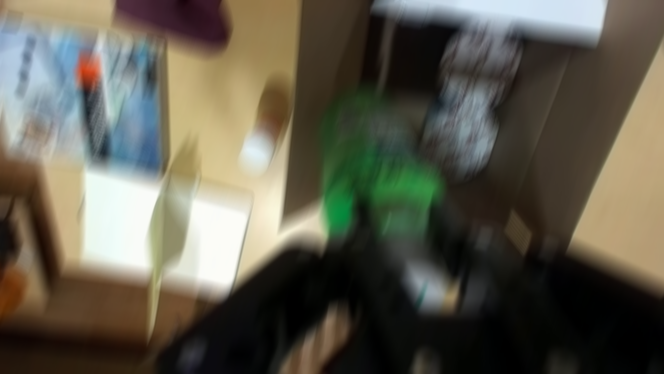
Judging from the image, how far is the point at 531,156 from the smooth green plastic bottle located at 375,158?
I get 28.7cm.
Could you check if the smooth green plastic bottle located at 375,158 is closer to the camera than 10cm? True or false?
False
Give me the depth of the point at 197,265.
Looks like 70.8cm.
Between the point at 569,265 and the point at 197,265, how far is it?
Close to 68.9cm.
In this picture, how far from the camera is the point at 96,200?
It's 65.9cm away.
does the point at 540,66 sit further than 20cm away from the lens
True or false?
True
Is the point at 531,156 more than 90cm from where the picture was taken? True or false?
False
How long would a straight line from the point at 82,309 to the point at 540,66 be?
About 215.4cm, straight-line.
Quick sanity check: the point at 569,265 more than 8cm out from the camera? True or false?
True
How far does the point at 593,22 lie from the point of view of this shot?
Maybe 31.5cm.
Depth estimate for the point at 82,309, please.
It's about 184.0cm away.
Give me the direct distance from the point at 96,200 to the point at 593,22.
About 73.1cm, straight-line.
